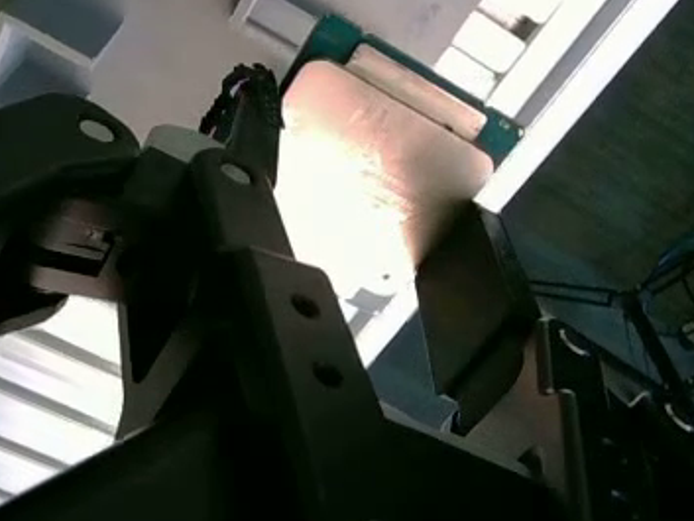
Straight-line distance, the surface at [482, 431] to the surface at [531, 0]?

The surface at [482, 431] and the surface at [531, 0] sit about 209mm from each other.

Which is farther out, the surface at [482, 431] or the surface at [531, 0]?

Checking the surface at [482, 431] against the surface at [531, 0], the farther from the camera turns out to be the surface at [531, 0].

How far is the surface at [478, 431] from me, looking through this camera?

In camera coordinates, the surface at [478, 431] has a depth of 124mm.

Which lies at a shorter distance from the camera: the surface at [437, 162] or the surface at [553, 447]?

Depth-wise, of the surface at [437, 162] and the surface at [553, 447], the nearer is the surface at [553, 447].

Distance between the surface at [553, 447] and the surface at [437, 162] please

The surface at [437, 162] lies at a distance from the surface at [553, 447] of about 68mm.

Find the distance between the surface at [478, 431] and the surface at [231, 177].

In the real scene, the surface at [478, 431] and the surface at [231, 177] are separated by 55mm, point to point.

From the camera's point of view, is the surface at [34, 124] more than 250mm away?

No.

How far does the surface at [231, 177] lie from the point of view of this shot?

The surface at [231, 177] is at a depth of 111mm.

